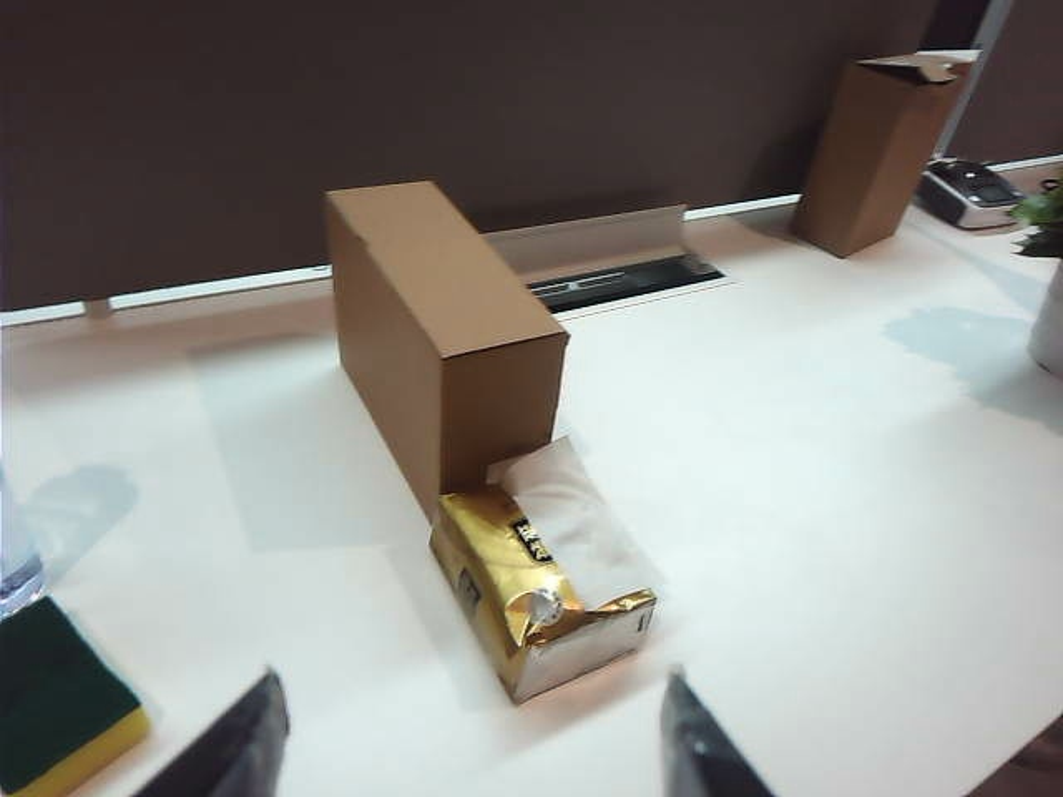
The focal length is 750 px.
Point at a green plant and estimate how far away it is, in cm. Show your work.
Location: (1035, 203)
Endpoints: (1037, 195), (1037, 256)
Span in the image = 256 − 195 = 61 px
True span ≈ 6.5 cm
Depth = focal length × true span / span in the image = 750 × 6.5 / 61 = 79.9 cm
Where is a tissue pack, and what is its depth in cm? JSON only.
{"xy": [540, 635], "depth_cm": 45.0}
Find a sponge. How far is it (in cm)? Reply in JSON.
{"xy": [72, 718], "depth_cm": 40.2}
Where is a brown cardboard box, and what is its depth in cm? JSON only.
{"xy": [452, 352], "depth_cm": 45.8}
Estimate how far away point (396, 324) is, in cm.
52.2
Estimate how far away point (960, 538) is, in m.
0.65
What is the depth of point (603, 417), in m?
0.71
